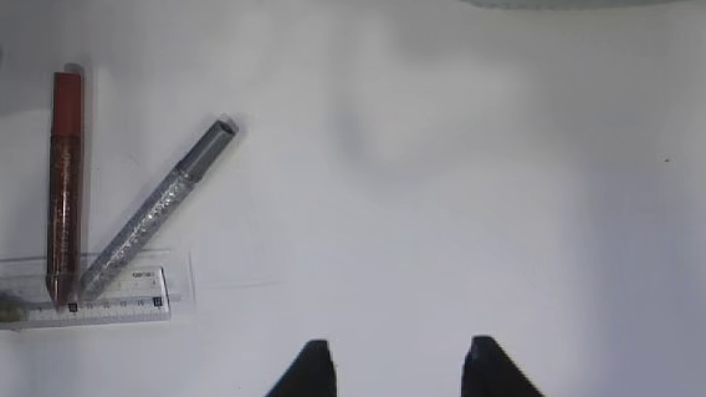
Prompt: If an outpainting tool extended the scene outward past the silver glue pen at (175, 188), away from the red pen at (67, 88), which border would grow, left or right?
A. right B. left
Response: A

Prompt: Fill the blank with right or left so the sentence is correct for the camera view: 'The gripper is not to the ___ of the red pen at (67, 88).'
A. right B. left
Response: B

Prompt: With columns numbered from the left edge, is the column shift that would bring the silver glue pen at (175, 188) to the centre positive or negative?
A. positive B. negative
Response: A

